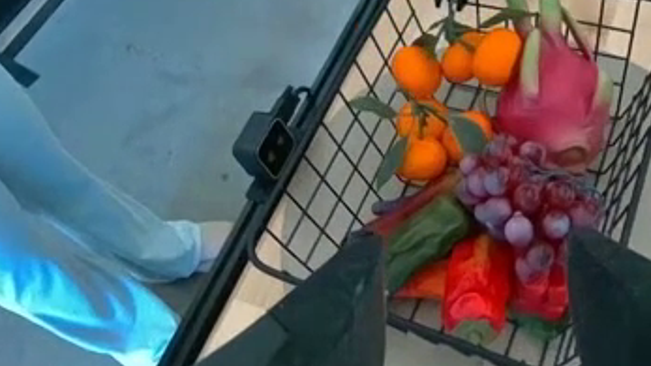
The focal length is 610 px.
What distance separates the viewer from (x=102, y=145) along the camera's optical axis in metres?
1.824

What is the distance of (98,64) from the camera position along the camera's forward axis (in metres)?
2.010

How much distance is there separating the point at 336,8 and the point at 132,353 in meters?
1.098

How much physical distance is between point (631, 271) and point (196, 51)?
193.2 cm

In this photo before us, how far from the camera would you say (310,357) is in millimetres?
65

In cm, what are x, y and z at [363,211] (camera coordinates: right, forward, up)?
(3.4, 52.8, -2.4)

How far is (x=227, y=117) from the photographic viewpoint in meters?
1.742

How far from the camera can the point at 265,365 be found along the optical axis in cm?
6.4

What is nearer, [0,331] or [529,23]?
[529,23]

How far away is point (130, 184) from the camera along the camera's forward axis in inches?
67.75

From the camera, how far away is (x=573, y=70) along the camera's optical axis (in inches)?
16.58

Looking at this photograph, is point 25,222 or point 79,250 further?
point 79,250

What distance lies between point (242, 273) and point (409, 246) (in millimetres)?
176

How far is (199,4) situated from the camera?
6.671ft

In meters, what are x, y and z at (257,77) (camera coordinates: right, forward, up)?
(-0.187, 1.784, 0.303)

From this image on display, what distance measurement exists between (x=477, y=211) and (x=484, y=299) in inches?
2.28

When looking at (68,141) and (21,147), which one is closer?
(21,147)

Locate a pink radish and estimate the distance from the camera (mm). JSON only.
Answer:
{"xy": [556, 104], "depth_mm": 418}
